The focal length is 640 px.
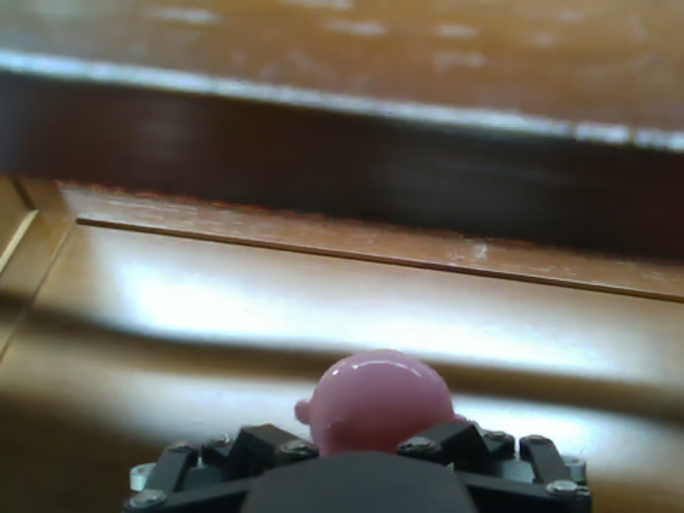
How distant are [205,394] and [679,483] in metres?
0.214

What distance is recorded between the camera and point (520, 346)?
12.44 inches

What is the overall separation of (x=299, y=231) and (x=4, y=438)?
16.9 cm

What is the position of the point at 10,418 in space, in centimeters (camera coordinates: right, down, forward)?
(-14.6, 7.2, 29.4)

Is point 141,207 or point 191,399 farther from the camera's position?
point 141,207

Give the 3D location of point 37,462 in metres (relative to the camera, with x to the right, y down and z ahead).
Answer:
(-0.129, 0.088, 0.283)

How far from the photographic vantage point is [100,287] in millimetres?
335

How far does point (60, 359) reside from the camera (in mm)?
311

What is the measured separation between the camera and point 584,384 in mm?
304

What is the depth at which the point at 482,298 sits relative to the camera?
0.333 meters

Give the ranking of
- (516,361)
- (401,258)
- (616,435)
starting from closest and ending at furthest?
1. (616,435)
2. (516,361)
3. (401,258)

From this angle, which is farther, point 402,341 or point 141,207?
point 141,207

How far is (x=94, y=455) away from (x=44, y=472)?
20 mm

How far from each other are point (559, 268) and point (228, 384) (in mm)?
182

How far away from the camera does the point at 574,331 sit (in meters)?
0.320

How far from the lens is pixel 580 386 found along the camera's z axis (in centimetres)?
30.3

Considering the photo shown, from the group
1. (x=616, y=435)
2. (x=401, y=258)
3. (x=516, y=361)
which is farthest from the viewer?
(x=401, y=258)

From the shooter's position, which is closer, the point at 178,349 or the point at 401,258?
the point at 178,349

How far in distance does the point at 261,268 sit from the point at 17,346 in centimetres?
12.0

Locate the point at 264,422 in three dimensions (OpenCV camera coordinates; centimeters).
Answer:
(-3.5, 7.5, 29.3)

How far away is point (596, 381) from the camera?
0.304 metres

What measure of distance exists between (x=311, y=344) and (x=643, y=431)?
0.159 meters

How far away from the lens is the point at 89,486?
0.910 feet
